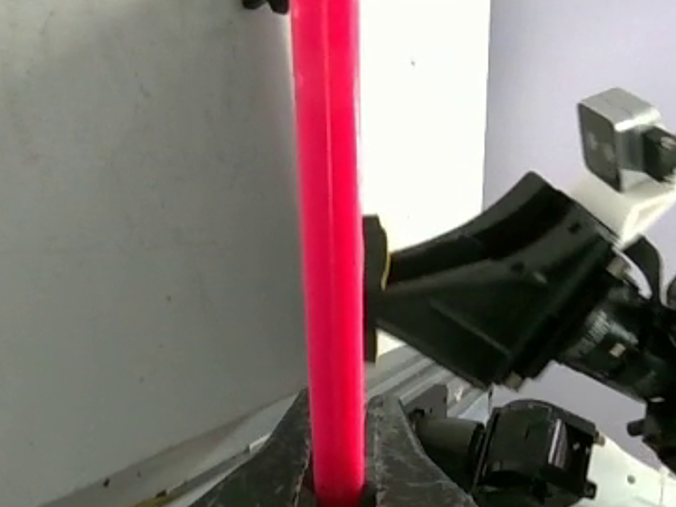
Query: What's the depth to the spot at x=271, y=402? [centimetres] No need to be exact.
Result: around 42 cm
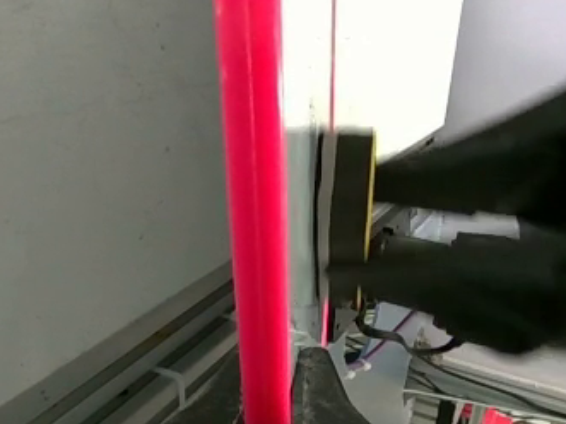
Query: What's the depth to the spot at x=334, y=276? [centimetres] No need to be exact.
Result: around 22 cm
